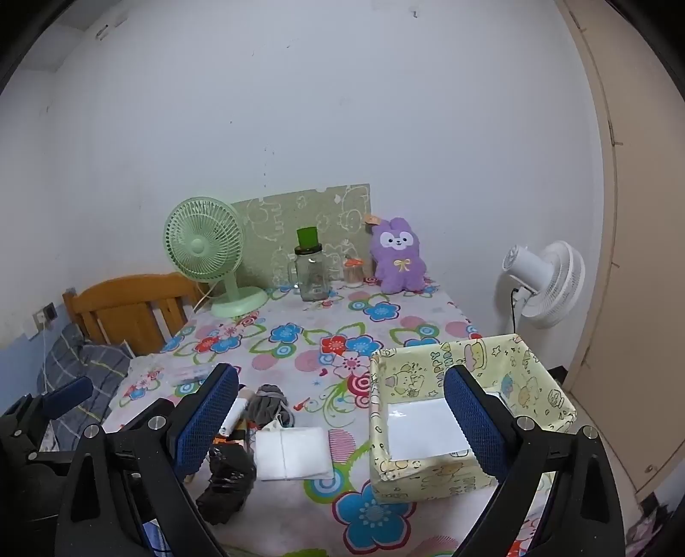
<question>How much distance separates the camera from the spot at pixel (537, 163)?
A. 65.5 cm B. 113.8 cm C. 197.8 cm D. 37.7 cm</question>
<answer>A</answer>
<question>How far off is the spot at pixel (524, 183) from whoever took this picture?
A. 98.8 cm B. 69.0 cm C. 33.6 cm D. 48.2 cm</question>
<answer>B</answer>
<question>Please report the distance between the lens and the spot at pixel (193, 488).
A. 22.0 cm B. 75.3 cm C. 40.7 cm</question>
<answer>A</answer>
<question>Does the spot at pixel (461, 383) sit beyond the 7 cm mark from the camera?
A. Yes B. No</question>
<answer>A</answer>
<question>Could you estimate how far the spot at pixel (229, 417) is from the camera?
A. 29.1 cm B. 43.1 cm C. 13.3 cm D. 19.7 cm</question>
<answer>A</answer>
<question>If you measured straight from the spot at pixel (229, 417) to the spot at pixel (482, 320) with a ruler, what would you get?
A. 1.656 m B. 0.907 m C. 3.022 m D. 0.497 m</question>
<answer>B</answer>
